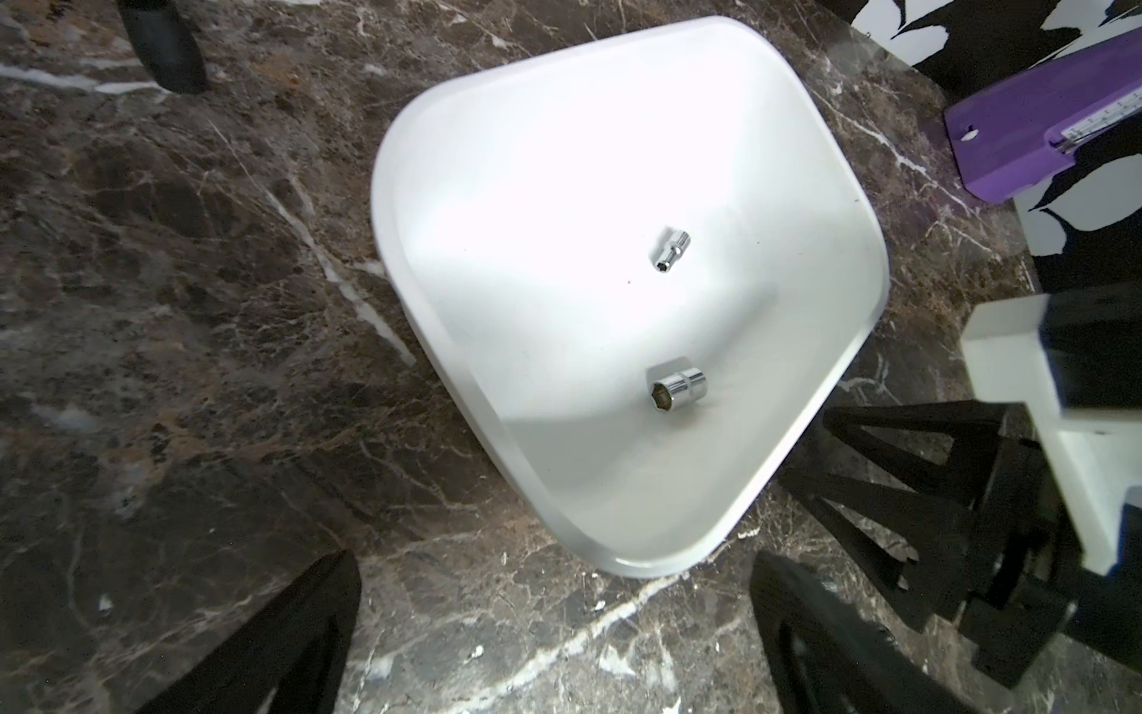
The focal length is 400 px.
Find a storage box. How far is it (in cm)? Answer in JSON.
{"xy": [556, 154], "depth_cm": 19.2}
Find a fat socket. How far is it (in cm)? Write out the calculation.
Pixel: (675, 392)
Edges: (653, 399), (706, 379)
Size in pixels = √((706 − 653)² + (399 − 379)²) = 57 px
Actual size ≈ 2.8 cm
Depth = focal length × actual size / size in pixels = 400 × 2.8 / 57 = 19.6 cm
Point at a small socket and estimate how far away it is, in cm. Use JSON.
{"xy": [669, 249], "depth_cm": 23.2}
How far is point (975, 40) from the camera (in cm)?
47.6
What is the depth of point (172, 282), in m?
0.14
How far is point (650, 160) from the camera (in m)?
0.24
